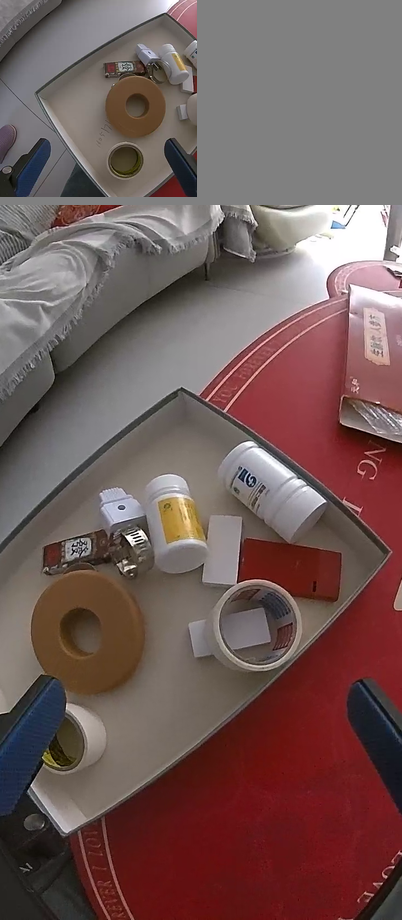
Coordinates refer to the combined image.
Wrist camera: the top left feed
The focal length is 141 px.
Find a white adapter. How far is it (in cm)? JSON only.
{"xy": [145, 53], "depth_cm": 20.6}
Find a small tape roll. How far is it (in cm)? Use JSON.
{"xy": [125, 160], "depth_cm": 18.5}
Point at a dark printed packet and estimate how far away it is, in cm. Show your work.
Position in the image: (123, 69)
Edge pixels: (103, 70), (144, 67)
Span in the image = sqrt((144 - 103)^2 + (70 - 67)^2) = 41 px
Physical span ≈ 6.5 cm
Distance = focal length * physical span / span in the image = 141 * 6.5 / 41 = 22.4 cm
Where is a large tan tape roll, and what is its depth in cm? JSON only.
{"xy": [134, 106], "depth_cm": 20.1}
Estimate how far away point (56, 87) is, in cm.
21.1
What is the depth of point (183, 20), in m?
0.272
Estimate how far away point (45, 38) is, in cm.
77.5
